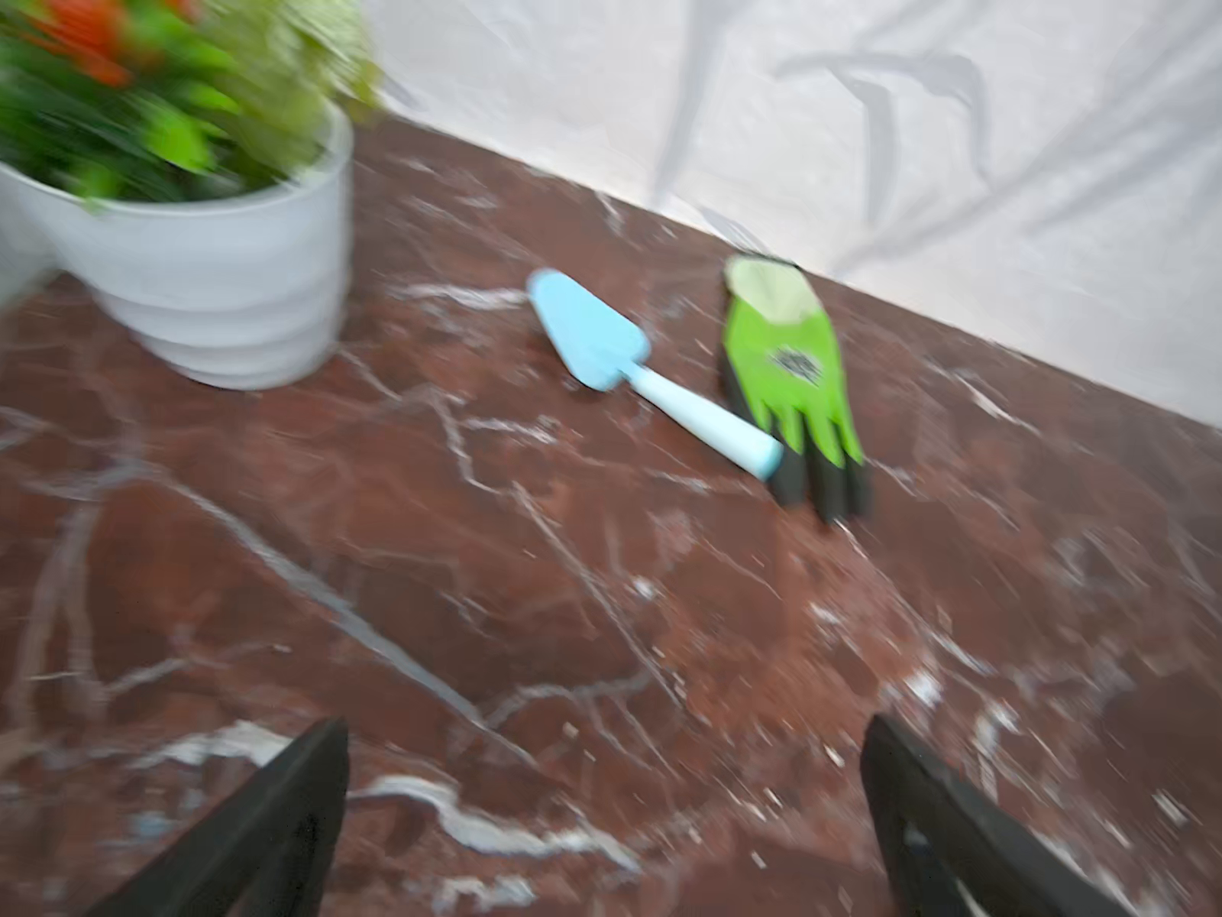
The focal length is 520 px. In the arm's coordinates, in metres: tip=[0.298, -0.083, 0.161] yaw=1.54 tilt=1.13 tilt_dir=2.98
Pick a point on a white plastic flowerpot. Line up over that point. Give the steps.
White plastic flowerpot: pixel (225, 278)
Where the gripper would land: (494, 821)
Gap right in the picture: about -0.143 m
Gap up in the picture: about 0.172 m
Picture right, in the arm's axes = (cos(yaw), sin(yaw)) = (cos(1.54), sin(1.54)) = (0.031, 1.000)
Picture up, in the arm's axes = (-sin(yaw), cos(yaw)) = (-1.000, 0.031)
Move = gap right * picture right + gap up * picture up = -0.143 * (0.031, 1.000) + 0.172 * (-1.000, 0.031) = (-0.176, -0.138) m
Target = tip + move = (0.298, -0.083) + (-0.176, -0.138) = (0.122, -0.221) m
Length of the move = sqrt((-0.176)^2 + (-0.138)^2) = 0.224 m
Lined up already (within 0.02 m)? 0.224 >= 0.02, so no
